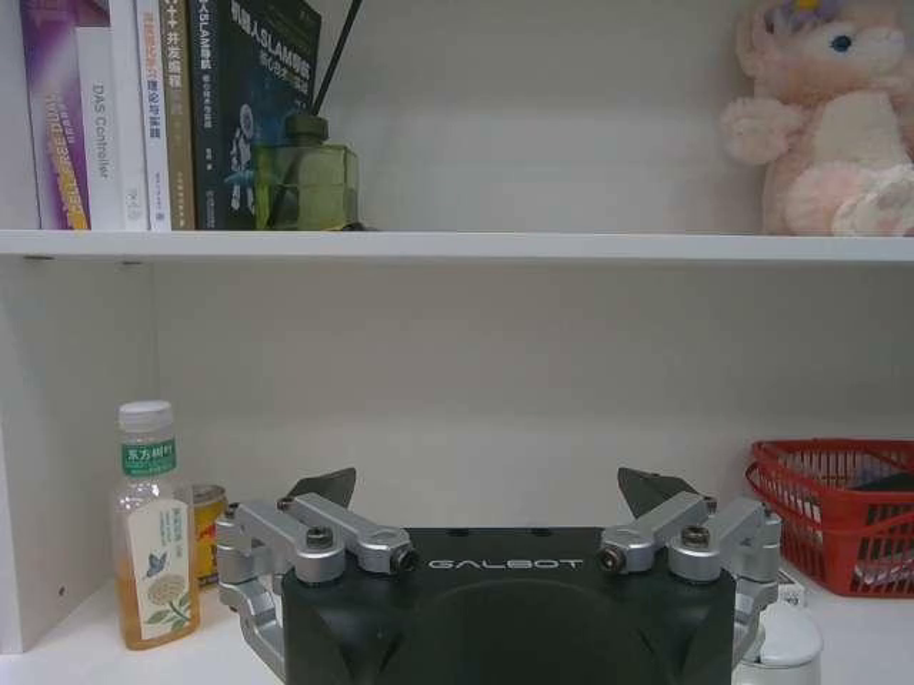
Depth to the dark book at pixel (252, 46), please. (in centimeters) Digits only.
50.7
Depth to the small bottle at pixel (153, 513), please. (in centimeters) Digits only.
45.8
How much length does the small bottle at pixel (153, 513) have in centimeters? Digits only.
20.7
